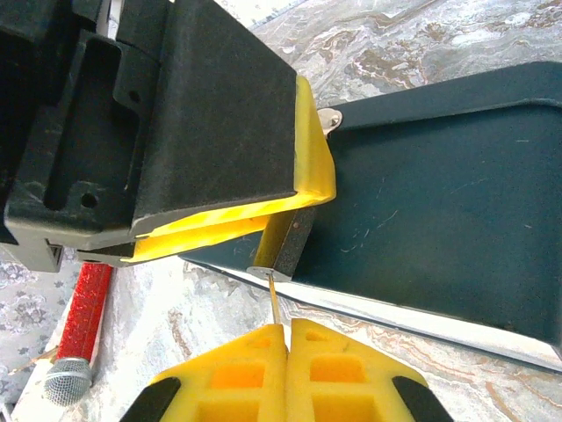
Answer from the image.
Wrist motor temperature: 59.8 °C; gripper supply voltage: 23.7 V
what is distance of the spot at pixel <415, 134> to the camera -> 4 in
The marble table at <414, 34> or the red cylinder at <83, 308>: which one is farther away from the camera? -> the red cylinder
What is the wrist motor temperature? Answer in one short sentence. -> The wrist motor temperature is 59.8 °C.
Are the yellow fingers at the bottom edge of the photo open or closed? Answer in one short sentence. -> They are closed together.
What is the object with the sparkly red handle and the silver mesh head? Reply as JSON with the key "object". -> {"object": "microphone"}
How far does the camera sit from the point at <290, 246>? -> 4 in
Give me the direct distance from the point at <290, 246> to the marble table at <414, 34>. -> 12 in
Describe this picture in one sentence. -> Two grippers with yellow fingers work over a marble-patterned surface, one of them holding a small metal object near a dark tray, with a microphone lying off to the left.
